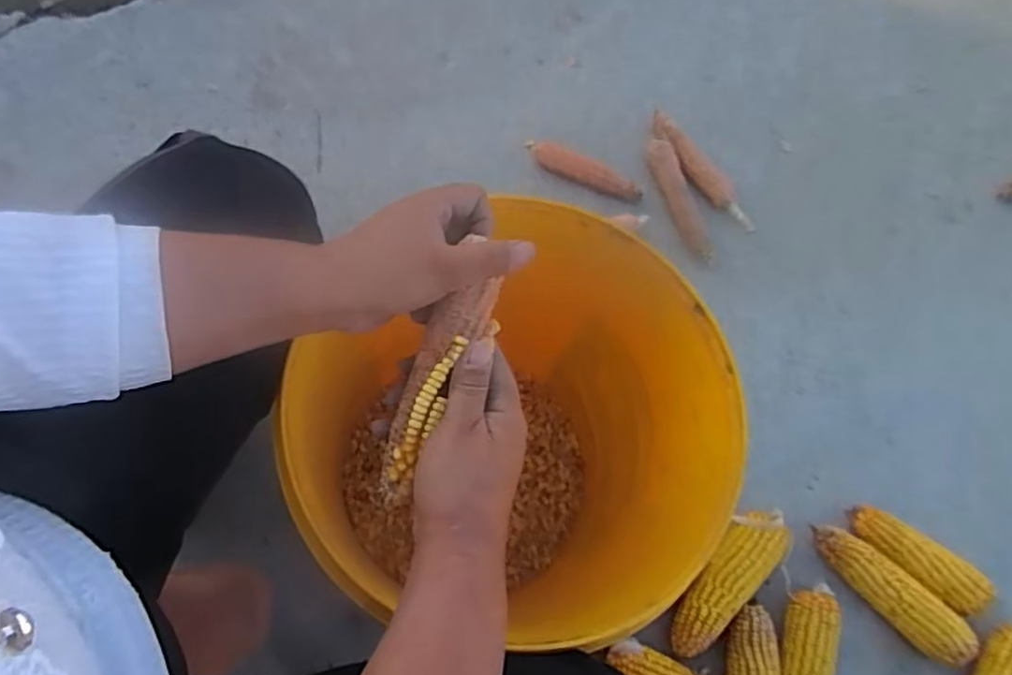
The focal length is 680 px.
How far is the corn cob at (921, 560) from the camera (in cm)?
73.4
